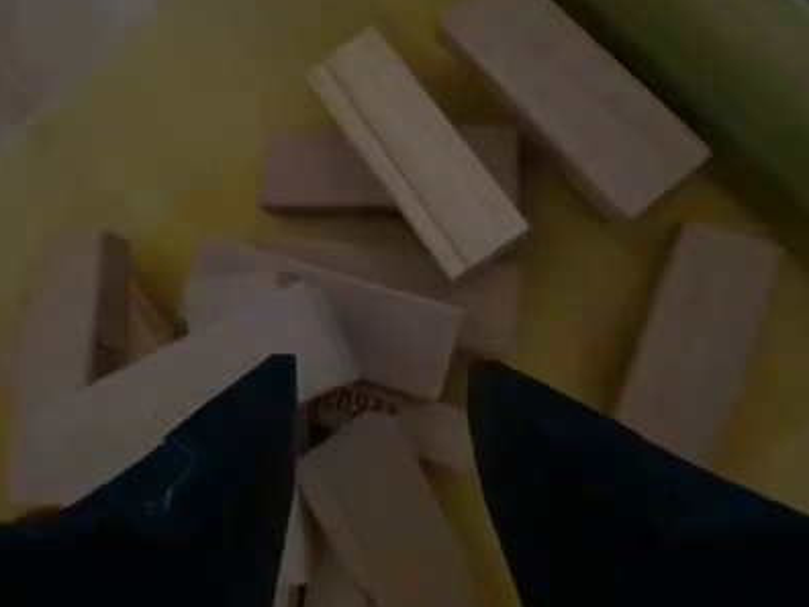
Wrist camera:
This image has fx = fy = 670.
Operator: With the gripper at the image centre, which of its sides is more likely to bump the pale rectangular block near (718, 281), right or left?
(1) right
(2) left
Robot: 1
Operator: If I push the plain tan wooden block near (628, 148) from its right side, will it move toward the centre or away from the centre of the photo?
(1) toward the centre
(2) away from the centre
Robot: 1
